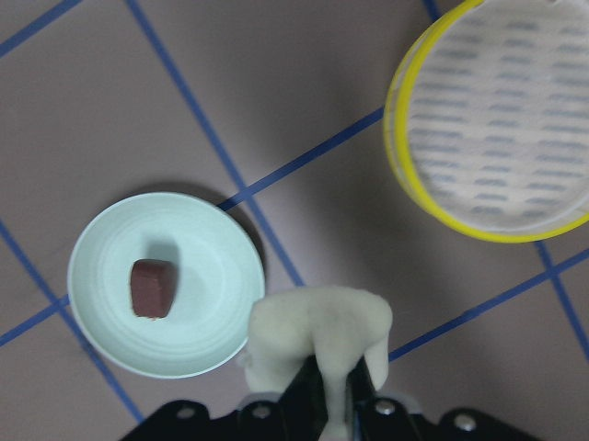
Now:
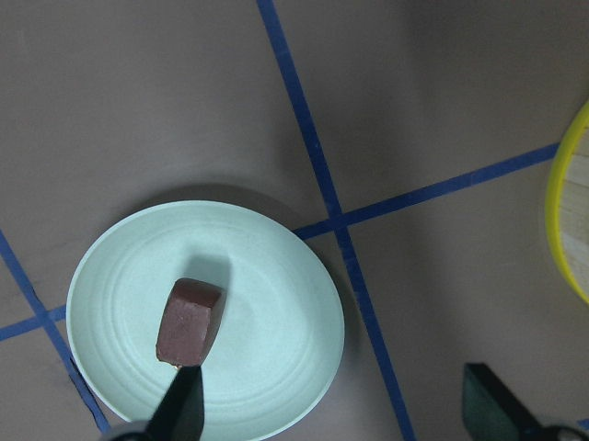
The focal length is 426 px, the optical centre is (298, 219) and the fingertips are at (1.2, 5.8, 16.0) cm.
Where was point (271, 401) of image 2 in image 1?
[226, 337]
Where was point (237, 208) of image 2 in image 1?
[173, 195]
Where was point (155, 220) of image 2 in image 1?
[118, 215]
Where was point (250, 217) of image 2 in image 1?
[183, 200]
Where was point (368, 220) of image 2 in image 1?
[266, 187]
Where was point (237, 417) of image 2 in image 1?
[204, 353]
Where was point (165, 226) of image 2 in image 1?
[126, 219]
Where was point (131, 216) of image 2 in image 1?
[100, 214]
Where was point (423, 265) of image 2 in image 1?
[312, 212]
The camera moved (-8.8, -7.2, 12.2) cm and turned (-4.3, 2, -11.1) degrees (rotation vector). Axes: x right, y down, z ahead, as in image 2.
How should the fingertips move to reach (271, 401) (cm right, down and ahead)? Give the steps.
Same point in image 1: (226, 337)
Lens distortion: small
Without the rotation = (226, 337) rotated by (4.3, -2, 11.1) degrees = (194, 287)
Shift in y = 287 − 401 = -114 px
Pixels from centre = 287 − 219 = 68 px
Depth = (focal length × move down − pixels from centre × move ahead) / shift = (426 × (-7.2) − 68 × 12.2) / (-114) = (-3067.2 − 829.6) / (-114) = -3896.8 / (-114) = 34.2 cm
Right of the camera = (x − centre x) × depth / focal length = (271 − 298) × 34.2 / 426 = -2.2 cm
Down from the camera = (y − centre y) × depth / focal length = (401 − 219) × 34.2 / 426 = 14.6 cm
From the fingertips = (right, down, depth) − fingertips = (-2.2, 14.6, 34.2) − (1.2, 5.8, 16.0) = (-3.4, 8.8, 18.2) cm
Is that point where the fingertips would close? no
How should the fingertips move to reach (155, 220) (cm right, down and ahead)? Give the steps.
Same point in image 1: (118, 215)
Lens distortion: small
Without the rotation = (118, 215) rotated by (4.3, -2, 11.1) degrees = (106, 146)
Shift in y = 146 − 220 = -74 px
Pixels from centre = 146 − 219 = -73 px
Depth = (focal length × move down − pixels from centre × move ahead) / shift = (426 × (-7.2) − (-73) × 12.2) / (-74) = (-3067.2 − (-890.6)) / (-74) = -2176.6 / (-74) = 29.4 cm
Right of the camera = (x − centre x) × depth / focal length = (155 − 298) × 29.4 / 426 = -9.9 cm
Down from the camera = (y − centre y) × depth / focal length = (220 − 219) × 29.4 / 426 = 0.1 cm
From the fingertips = (right, down, depth) − fingertips = (-9.9, 0.1, 29.4) − (1.2, 5.8, 16.0) = (-11.1, -5.7, 13.4) cm
Is that point where the fingertips would close? no
